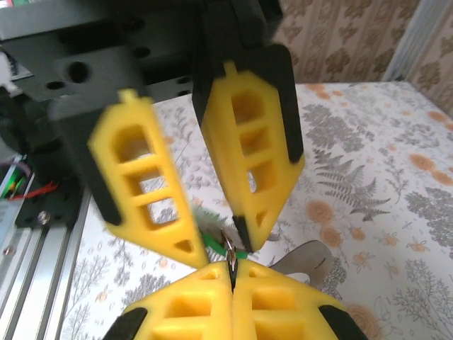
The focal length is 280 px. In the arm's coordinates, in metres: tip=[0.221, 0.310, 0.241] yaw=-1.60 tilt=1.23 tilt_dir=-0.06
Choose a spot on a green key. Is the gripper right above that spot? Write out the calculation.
Green key: at (212, 244)
Going straight down, the gripper lands: below the image
Offset right in the image ≈ -0.006 m
Offset up in the image ≈ 0.014 m
Image right, in the arm's axes = (cos(yaw), sin(yaw)) = (cos(-1.60), sin(-1.60)) = (-0.029, -1.000)
Image up, in the arm's axes = (-sin(yaw), cos(yaw)) = (1.000, -0.029)
Move = offset right × image right + offset up × image up = -0.006 × (-0.029, -1.000) + 0.014 × (1.000, -0.029) = (0.014, 0.006) m
New position = tip + move = (0.221, 0.310) + (0.014, 0.006) = (0.235, 0.316) m
Length of the move = √(0.014² + 0.006²) = 0.015 m
Lined up (within 0.02 m)? 0.015 < 0.02, so yes
